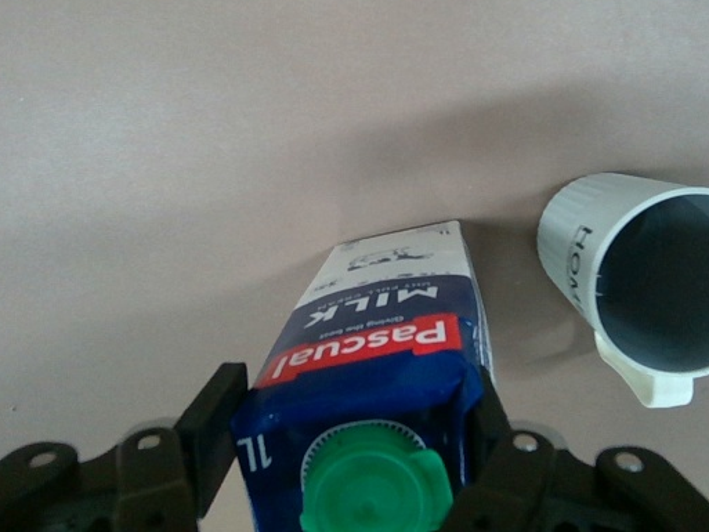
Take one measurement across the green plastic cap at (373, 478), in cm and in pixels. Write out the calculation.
True size ≈ 3.2 cm
Opposite edges: (304, 478), (447, 478)
Size in pixels = 447 - 304 = 143 px
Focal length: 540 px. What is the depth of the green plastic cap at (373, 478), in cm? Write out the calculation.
Distance from the camera = focal length × true size / size in pixels = 540 × 3.2 / 143 = 12.1 cm
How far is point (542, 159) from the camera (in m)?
0.308
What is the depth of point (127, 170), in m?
0.315
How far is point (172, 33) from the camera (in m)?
0.302
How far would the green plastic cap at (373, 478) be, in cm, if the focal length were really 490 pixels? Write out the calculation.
Distance from the camera = focal length × true size / size in pixels = 490 × 3.2 / 143 = 11.0 cm
